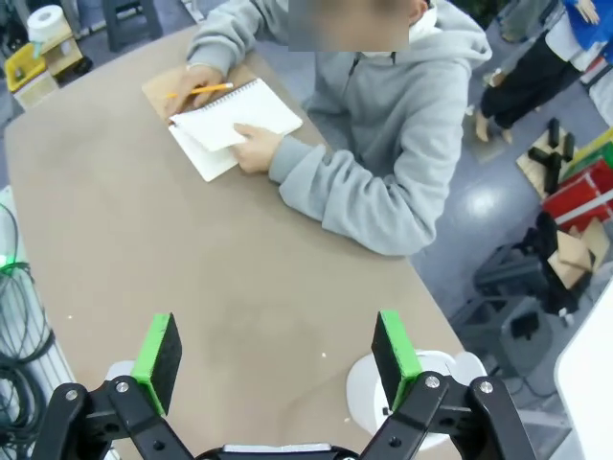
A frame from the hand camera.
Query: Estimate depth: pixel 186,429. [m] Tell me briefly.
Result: I'd say 0.460 m.
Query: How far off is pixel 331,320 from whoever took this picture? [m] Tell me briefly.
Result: Maybe 0.546 m.
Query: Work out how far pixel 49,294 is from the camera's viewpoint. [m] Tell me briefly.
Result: It's roughly 0.478 m from the lens.
